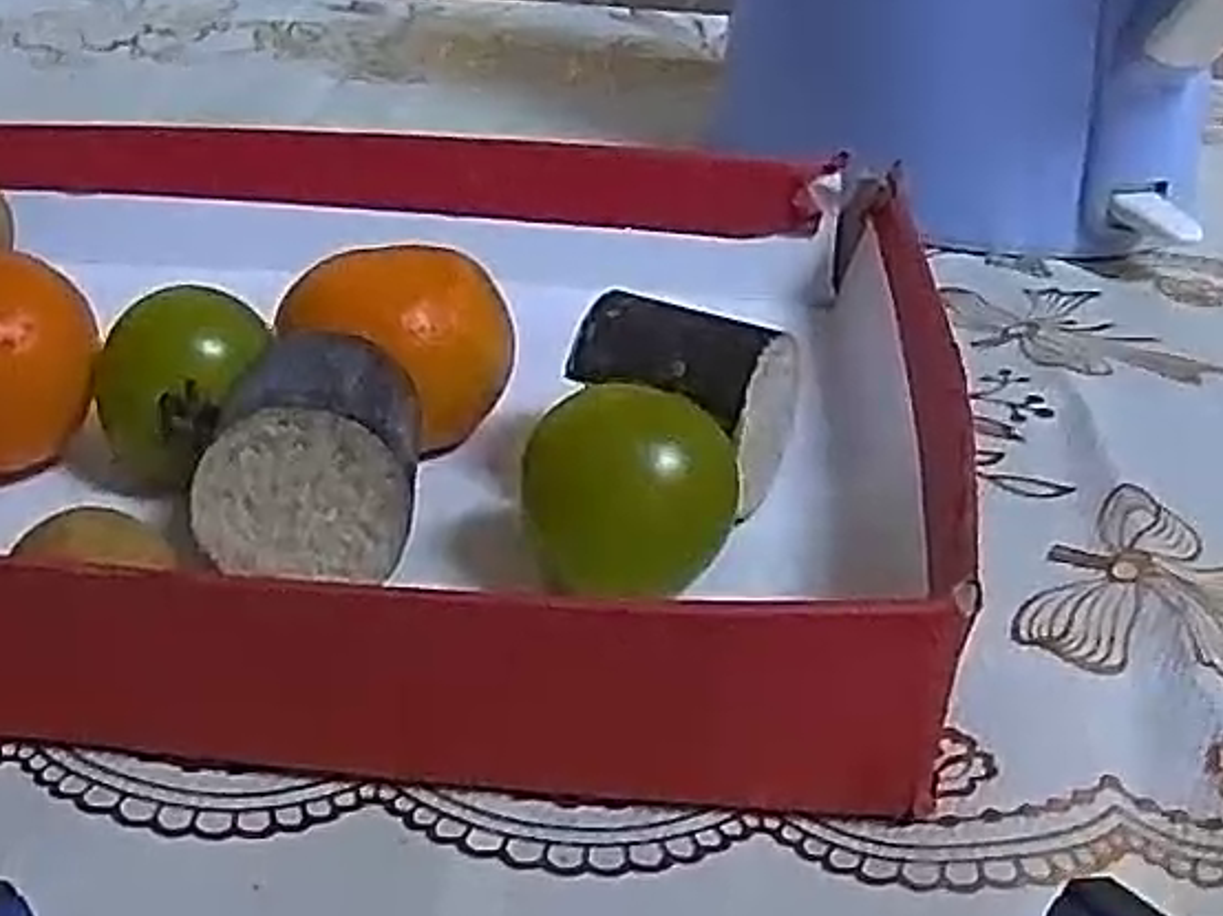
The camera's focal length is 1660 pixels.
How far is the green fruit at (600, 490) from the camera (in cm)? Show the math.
Physical span: about 3.3 cm
Endpoints: (522, 490), (738, 490)
Span in pixels = 738 - 522 = 216 px
Depth = focal length * physical span / span in pixels = 1660 * 3.3 / 216 = 25.4 cm
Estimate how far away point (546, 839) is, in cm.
21.5
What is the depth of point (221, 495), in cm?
25.3
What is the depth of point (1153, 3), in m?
0.398
